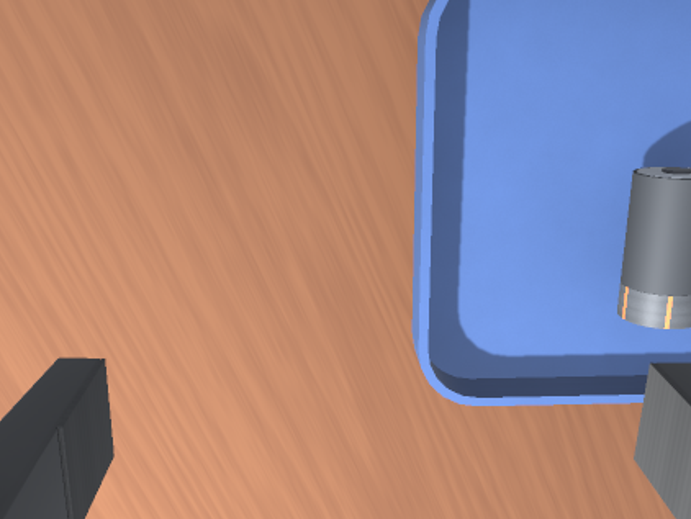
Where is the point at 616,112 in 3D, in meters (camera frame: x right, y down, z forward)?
(0.111, -0.060, 0.327)

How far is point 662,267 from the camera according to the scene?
31.2cm

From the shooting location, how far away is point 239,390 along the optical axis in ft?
1.17

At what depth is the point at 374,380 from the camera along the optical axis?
0.36 meters

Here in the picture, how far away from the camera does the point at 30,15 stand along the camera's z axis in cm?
31.2

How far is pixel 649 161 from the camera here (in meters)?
0.33

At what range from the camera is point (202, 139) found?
0.33m

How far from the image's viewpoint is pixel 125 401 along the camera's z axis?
13.98 inches

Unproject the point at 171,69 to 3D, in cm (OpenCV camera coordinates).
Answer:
(-7.0, -7.6, 31.9)

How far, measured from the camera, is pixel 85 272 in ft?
1.11

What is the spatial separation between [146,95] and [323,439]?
17.2 cm
